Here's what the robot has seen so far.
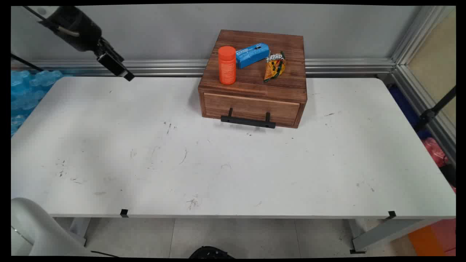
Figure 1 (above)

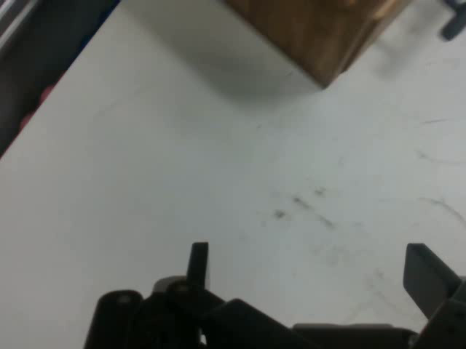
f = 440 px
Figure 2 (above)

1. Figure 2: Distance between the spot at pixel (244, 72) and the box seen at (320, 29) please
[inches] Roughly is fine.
4
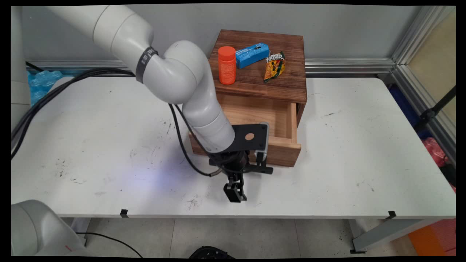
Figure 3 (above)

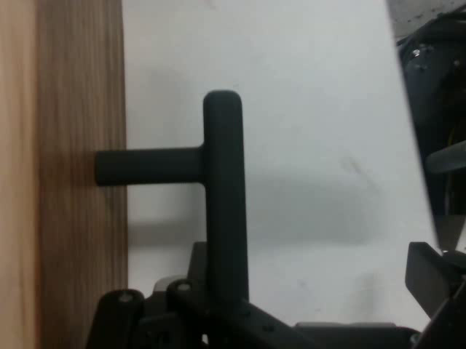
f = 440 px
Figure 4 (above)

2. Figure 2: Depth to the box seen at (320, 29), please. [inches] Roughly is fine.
15
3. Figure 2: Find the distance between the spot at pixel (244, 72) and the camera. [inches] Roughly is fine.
18
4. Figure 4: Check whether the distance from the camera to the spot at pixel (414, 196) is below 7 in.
no
